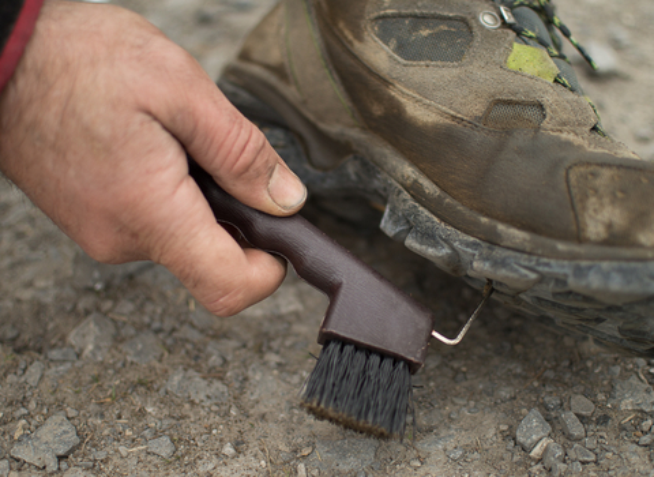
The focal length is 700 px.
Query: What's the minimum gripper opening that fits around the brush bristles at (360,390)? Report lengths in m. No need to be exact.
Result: Looks like 0.04 m.
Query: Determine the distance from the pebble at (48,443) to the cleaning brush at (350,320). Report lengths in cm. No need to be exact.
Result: Best guess: 13 cm.
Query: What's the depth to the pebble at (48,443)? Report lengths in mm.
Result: It's about 270 mm away.
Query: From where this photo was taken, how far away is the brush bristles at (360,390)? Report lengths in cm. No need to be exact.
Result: I'd say 26 cm.
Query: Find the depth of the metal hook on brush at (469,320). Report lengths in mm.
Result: I'd estimate 280 mm.
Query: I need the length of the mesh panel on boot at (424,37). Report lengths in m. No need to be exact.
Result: 0.04 m, roughly.
